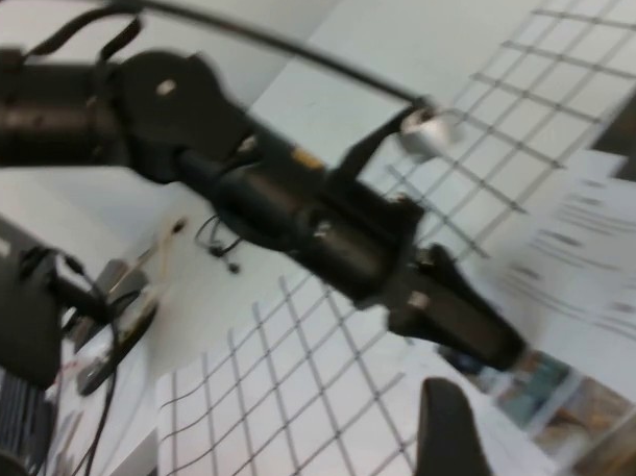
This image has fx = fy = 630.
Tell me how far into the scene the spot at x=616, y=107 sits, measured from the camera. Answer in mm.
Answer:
About 453 millimetres.
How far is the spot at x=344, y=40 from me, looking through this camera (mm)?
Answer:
About 979 millimetres.
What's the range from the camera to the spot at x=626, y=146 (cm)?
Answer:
About 40.8 centimetres.
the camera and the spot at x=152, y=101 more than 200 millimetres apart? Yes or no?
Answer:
Yes.
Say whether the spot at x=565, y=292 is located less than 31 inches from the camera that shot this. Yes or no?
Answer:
Yes.
